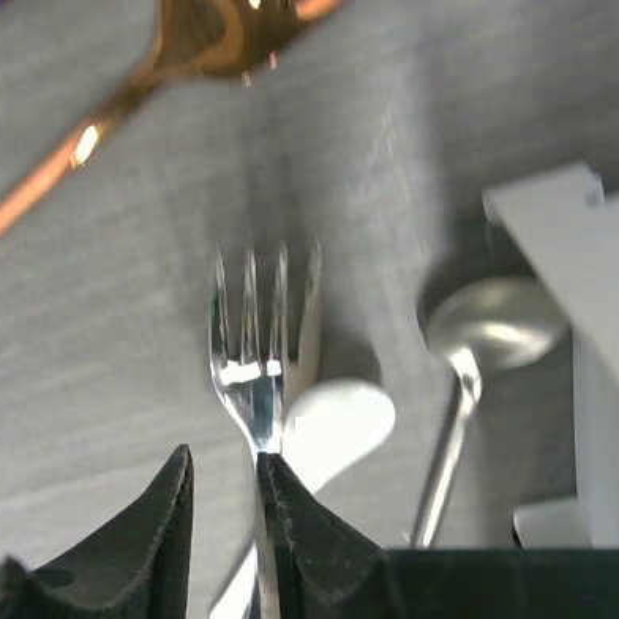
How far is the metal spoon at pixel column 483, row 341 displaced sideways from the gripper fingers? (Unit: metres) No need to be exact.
Right by 0.06 m.
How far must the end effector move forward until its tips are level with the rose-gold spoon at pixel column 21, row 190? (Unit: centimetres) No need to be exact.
Approximately 3 cm.
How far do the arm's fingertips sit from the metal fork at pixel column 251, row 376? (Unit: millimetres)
Approximately 20 mm.
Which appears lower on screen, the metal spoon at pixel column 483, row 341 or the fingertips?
The fingertips.
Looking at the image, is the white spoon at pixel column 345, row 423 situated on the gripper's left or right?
Right.
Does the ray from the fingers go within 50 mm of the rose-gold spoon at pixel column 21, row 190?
No.
